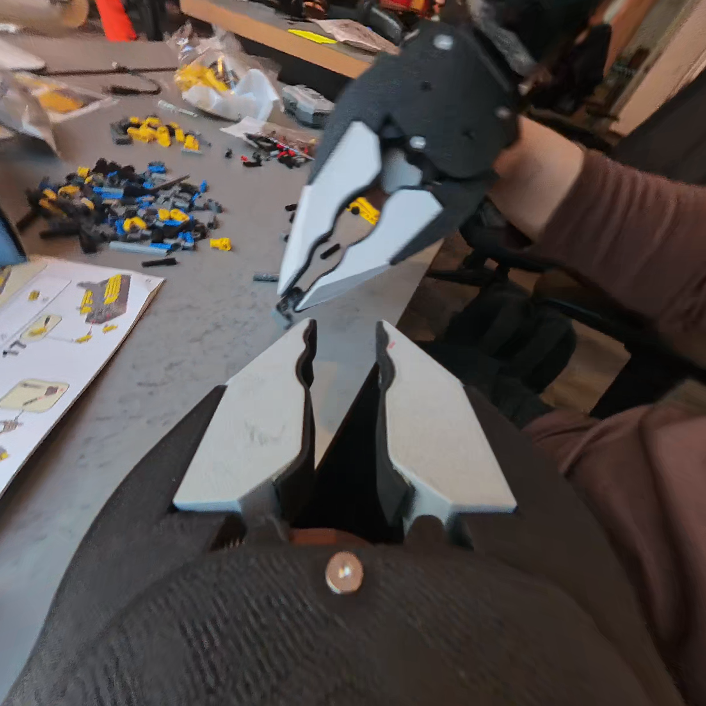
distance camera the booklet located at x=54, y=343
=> I'd say 6.9 in.
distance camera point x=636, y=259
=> I'd say 10.3 in.
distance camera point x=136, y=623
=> I'd say 1.7 in.
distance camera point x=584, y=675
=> I'd say 1.6 in.
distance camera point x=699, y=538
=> I'd say 5.2 in.
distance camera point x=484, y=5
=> I'd say 4.6 in.
